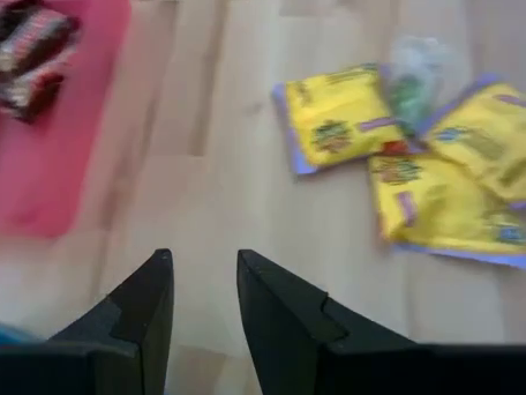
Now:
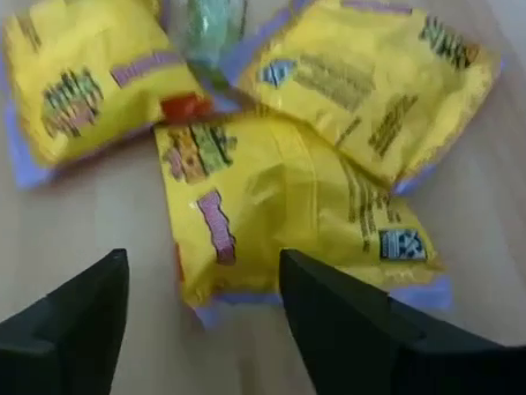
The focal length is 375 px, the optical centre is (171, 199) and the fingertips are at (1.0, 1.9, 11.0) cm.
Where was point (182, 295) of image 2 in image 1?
[380, 237]
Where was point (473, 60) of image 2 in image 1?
out of view
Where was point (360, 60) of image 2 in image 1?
[502, 134]
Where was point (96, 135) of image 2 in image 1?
[344, 155]
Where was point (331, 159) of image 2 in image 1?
[472, 185]
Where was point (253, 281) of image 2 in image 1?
[418, 239]
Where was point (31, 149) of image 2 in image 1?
[303, 156]
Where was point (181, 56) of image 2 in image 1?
[392, 119]
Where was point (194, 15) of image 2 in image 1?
[398, 95]
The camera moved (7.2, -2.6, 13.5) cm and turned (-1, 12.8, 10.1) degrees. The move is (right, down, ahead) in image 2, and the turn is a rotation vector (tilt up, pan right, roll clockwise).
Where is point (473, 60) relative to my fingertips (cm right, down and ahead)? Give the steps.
Same point in image 1: out of view, so can't triangulate
Depth by eye ≈ 12.9 cm
Right of the camera ≈ 10.5 cm
Down from the camera ≈ -4.9 cm
Offset = (right, down, depth) - fingertips = (10.5, -4.9, 12.9) - (1.0, 1.9, 11.0) = (9.5, -6.8, 1.9) cm
Would closing now pinch that exact spot? no
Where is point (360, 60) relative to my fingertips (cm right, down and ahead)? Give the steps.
Same point in image 1: (502, 134)
Lens distortion: small
With the camera's turn undone = (502, 134) rotated by (1, -12.8, -10.1) degrees = (363, 95)
Shift in y = 95 - 60 = 35 px
Pixels from centre = 95 - 199 = -104 px
Depth = (focal length · move down - pixels from centre · move ahead) / shift = (375 · (-2.6) - (-104) · 13.5) / 35 = (-975 - (-1404)) / 35 = 429 / 35 = 12.3 cm
Right of the camera = (x - centre x) · depth / focal length = (360 - 171) · 12.3 / 375 = 6.2 cm
Down from the camera = (y - centre y) · depth / focal length = (60 - 199) · 12.3 / 375 = -4.6 cm
Offset = (right, down, depth) - fingertips = (6.2, -4.6, 12.3) - (1.0, 1.9, 11.0) = (5.2, -6.5, 1.3) cm
Would closing now pinch that exact spot? no
